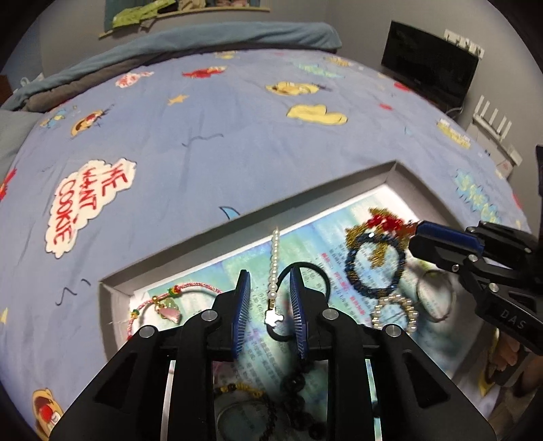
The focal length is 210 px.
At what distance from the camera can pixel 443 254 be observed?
98mm

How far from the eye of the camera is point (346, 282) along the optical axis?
14.8 centimetres

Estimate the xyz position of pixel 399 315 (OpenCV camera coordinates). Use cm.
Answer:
(10.0, 7.1, 13.0)

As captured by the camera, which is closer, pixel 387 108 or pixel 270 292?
pixel 270 292

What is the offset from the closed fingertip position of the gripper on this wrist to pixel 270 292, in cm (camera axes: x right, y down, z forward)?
(-0.1, 1.3, 1.0)

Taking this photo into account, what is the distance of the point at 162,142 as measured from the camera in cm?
24.2

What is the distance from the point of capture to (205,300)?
0.444 ft

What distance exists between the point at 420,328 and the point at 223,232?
6.85 inches

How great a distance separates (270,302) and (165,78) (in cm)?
63.8

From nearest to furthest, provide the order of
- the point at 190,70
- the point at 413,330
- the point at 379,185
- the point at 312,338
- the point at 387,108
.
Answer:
the point at 312,338 → the point at 413,330 → the point at 379,185 → the point at 387,108 → the point at 190,70

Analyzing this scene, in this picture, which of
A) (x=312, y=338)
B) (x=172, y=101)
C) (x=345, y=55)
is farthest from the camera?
(x=345, y=55)

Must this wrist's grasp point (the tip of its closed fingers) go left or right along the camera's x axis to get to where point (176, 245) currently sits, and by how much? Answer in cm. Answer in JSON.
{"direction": "left", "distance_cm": 6.1}

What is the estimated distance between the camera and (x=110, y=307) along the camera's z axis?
104 millimetres

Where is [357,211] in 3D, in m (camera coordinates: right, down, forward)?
(0.081, -0.012, 0.185)

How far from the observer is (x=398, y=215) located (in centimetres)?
18.5

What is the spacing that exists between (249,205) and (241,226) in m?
0.05

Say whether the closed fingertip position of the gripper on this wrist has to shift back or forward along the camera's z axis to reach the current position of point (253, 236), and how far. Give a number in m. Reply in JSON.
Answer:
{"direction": "forward", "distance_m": 0.027}

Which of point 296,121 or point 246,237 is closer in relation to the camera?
point 246,237

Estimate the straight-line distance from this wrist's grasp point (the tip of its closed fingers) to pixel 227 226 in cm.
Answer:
4.5

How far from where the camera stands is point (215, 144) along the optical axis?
23.8cm

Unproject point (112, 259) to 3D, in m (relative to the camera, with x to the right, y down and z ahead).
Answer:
(-0.141, 0.031, 0.144)

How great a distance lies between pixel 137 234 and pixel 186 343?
0.459 ft

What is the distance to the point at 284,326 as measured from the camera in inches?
5.06

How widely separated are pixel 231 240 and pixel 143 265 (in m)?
0.07

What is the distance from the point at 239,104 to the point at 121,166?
0.700ft

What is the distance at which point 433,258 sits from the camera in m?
0.11

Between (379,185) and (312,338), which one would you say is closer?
(312,338)
